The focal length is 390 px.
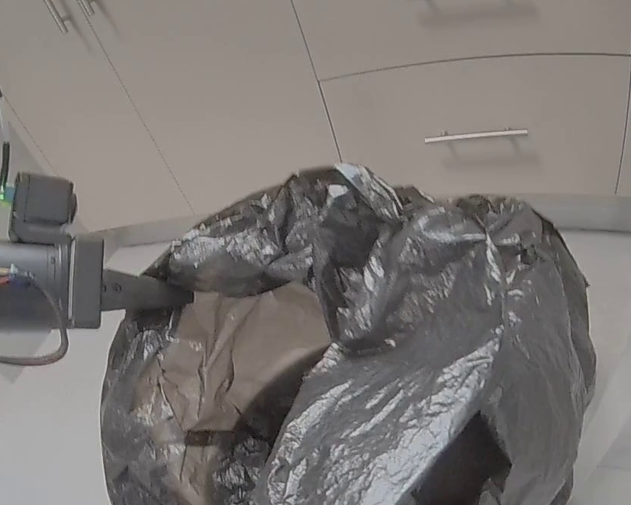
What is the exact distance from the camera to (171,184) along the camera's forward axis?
33.71 inches

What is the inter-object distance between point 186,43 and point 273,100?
0.178 m

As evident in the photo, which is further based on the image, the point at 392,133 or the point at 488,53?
the point at 392,133

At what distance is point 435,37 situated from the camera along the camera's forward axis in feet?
1.723

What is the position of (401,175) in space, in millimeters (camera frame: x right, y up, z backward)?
(148, 135, -686)

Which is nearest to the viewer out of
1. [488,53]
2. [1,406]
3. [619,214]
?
[488,53]

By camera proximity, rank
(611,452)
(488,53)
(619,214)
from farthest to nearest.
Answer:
(619,214) > (488,53) > (611,452)

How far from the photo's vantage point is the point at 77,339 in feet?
2.830

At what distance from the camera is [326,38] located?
22.53 inches

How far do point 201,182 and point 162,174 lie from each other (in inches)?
3.76

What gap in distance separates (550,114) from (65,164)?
1.027 meters

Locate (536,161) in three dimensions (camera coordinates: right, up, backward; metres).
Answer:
(0.342, 0.153, -0.586)

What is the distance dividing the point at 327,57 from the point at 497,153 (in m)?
0.295

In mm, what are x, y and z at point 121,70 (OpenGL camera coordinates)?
(-357, 359, -691)

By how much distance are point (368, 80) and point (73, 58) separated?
0.576m

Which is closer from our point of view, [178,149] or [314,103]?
[314,103]

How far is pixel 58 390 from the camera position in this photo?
0.730m

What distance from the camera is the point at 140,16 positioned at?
0.612 meters

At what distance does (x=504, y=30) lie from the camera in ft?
1.594

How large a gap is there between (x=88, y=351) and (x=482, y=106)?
0.916m

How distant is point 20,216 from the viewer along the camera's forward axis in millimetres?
195

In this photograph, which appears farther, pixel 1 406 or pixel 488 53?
pixel 1 406

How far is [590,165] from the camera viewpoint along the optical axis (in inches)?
21.84
